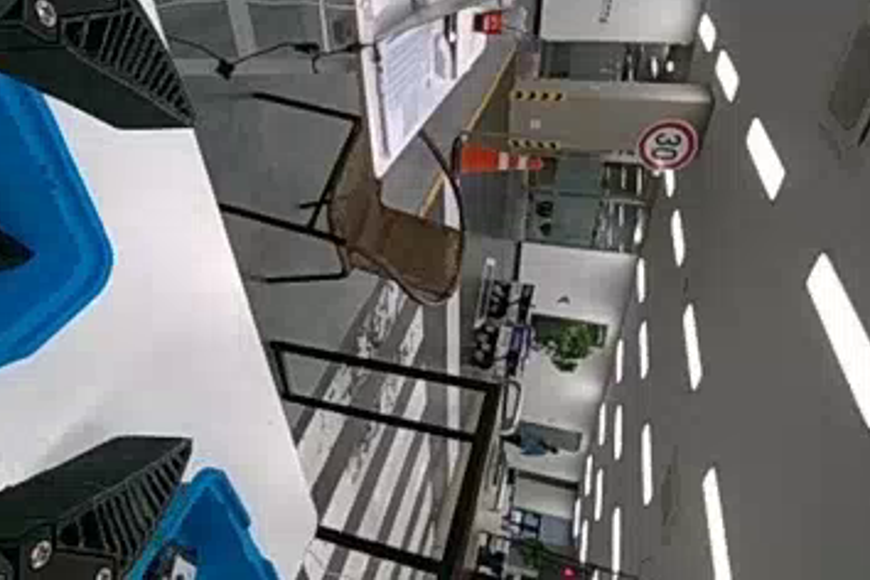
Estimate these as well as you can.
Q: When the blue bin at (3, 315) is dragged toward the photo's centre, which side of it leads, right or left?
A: right
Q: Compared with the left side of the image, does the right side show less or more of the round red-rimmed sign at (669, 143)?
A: more
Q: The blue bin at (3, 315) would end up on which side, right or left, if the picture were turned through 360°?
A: left
